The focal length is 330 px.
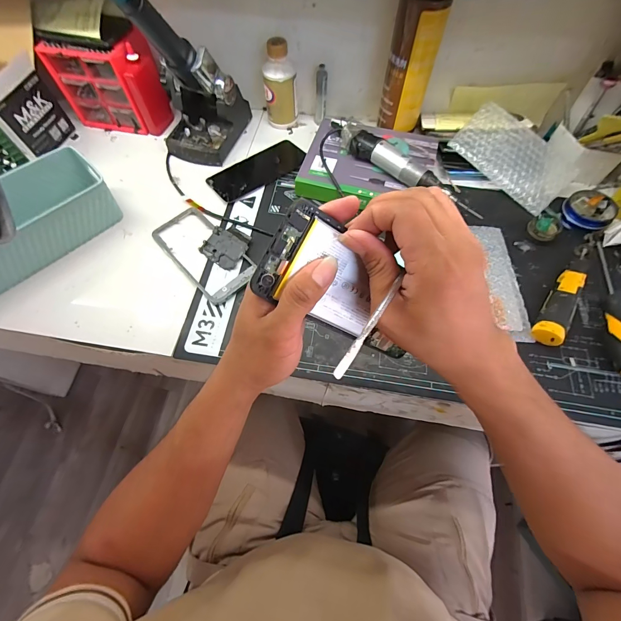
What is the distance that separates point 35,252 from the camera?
1.404 ft

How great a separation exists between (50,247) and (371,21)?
538mm

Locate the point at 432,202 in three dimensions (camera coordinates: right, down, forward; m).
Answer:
(0.076, -0.068, 0.206)

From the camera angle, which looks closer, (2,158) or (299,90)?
(2,158)

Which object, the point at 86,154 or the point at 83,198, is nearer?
the point at 83,198

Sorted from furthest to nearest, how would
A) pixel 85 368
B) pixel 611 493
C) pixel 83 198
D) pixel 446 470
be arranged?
pixel 85 368, pixel 446 470, pixel 83 198, pixel 611 493

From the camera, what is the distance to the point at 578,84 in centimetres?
46.0

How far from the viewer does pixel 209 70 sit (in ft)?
1.531

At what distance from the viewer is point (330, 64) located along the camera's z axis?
20.29 inches

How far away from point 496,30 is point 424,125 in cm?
13.5

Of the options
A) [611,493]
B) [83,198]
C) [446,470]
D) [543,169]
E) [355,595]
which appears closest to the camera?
[611,493]

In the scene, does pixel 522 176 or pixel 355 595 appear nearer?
pixel 355 595

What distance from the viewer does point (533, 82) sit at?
19.15 inches

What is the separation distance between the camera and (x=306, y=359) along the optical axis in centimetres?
38.7

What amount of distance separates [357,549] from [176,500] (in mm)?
222

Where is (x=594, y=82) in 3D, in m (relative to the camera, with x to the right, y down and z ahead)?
(0.378, -0.304, 0.437)

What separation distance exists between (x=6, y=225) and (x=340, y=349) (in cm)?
30.9

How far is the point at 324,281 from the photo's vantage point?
0.230 m

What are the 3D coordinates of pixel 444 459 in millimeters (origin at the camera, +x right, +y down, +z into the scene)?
(231, 257, 569)

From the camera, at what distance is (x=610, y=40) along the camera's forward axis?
413 mm

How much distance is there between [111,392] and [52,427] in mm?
197

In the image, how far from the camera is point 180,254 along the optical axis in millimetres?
457

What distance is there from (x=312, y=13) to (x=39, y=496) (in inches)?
54.22
